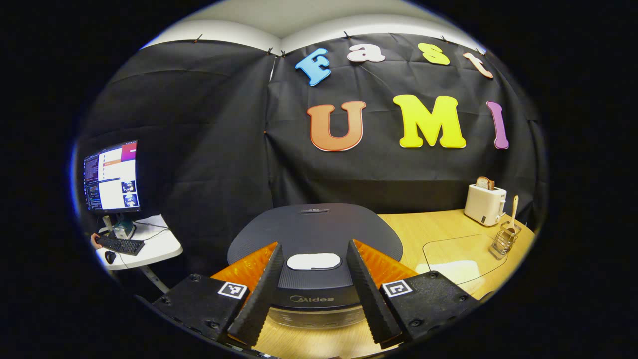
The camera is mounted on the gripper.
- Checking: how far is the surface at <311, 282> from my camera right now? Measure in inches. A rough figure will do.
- 5 inches
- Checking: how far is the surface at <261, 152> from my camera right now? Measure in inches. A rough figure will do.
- 36 inches
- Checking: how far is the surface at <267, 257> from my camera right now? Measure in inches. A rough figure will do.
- 5 inches
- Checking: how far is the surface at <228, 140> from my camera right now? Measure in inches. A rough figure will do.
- 29 inches
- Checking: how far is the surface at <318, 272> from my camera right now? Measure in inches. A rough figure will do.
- 5 inches
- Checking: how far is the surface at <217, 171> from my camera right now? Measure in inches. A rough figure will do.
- 27 inches
